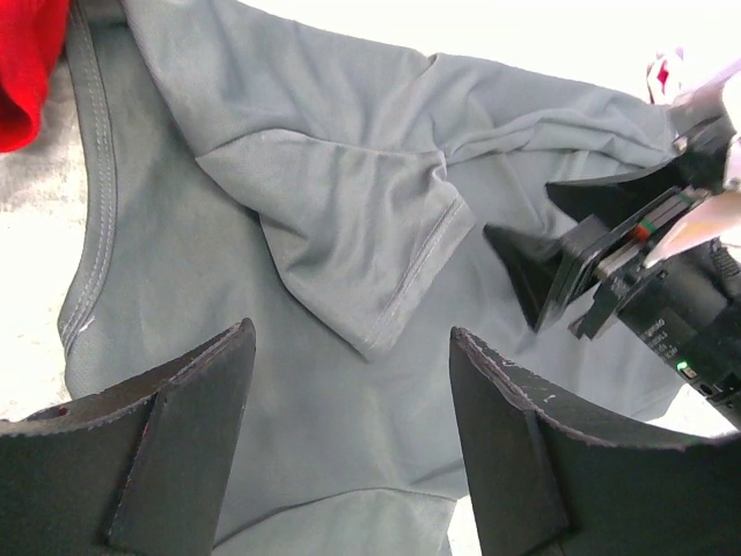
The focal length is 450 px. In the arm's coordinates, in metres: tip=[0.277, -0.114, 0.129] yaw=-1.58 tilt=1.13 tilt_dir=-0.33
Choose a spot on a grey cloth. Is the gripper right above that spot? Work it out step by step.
Grey cloth: at (296, 178)
Spot straight below the gripper: (239, 338)
Gap right in the picture ≈ 0.021 m
Gap up in the picture ≈ 0.090 m
Picture right, in the arm's axes = (cos(yaw), sin(yaw)) = (cos(-1.58), sin(-1.58)) = (-0.009, -1.000)
Picture up, in the arm's axes = (-sin(yaw), cos(yaw)) = (1.000, -0.009)
Move = gap right · picture right + gap up · picture up = 0.021 · (-0.009, -1.000) + 0.090 · (1.000, -0.009) = (0.090, -0.022) m
Goal = tip + move = (0.277, -0.114) + (0.090, -0.022) = (0.367, -0.136) m
Distance to move = √(0.090² + (-0.022)²) = 0.093 m
Lined up (within 0.02 m)? 0.093 ≥ 0.02, so no
